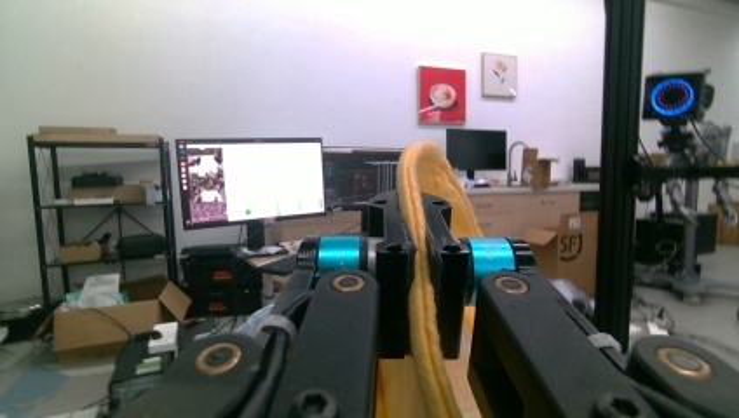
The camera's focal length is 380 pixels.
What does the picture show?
A black robotic gripper with blue-green metal parts holds a piece of yellow fabric in a cluttered workshop with monitors, shelves and cardboard boxes.

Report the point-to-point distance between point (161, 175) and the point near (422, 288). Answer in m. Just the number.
2.93

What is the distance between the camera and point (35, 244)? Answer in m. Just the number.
2.48

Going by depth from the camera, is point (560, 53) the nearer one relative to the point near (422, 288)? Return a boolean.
false

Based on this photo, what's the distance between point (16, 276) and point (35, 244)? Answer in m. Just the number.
0.22

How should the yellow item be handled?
It looks like soft, flexible fabric, so keep a steady grip on it and move it slowly so that it doesn't snag or slip.

